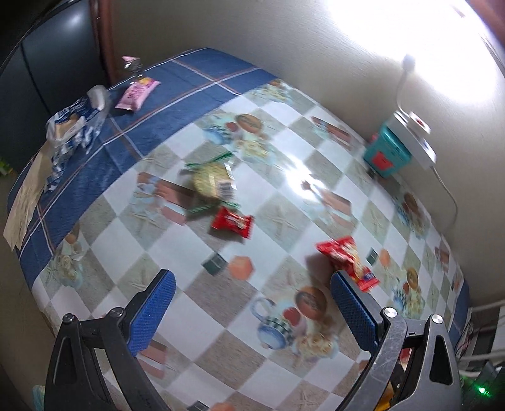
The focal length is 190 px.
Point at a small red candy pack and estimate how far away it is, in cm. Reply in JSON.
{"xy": [232, 223], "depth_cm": 23.0}
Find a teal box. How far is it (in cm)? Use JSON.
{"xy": [387, 156], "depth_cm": 29.3}
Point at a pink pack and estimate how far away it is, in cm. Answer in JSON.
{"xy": [137, 93], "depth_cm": 26.1}
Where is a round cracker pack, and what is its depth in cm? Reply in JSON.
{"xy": [211, 180], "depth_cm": 23.7}
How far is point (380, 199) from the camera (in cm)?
31.6
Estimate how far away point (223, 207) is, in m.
0.237
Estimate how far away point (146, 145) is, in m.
0.260
